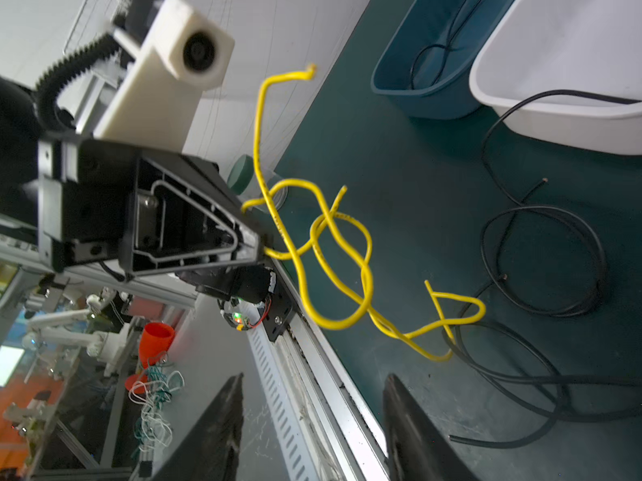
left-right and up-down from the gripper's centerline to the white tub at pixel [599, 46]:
right 253 mm, up 118 mm
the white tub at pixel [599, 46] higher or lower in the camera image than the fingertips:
higher
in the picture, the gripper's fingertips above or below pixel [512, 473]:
above
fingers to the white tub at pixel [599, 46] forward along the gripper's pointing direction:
216 mm
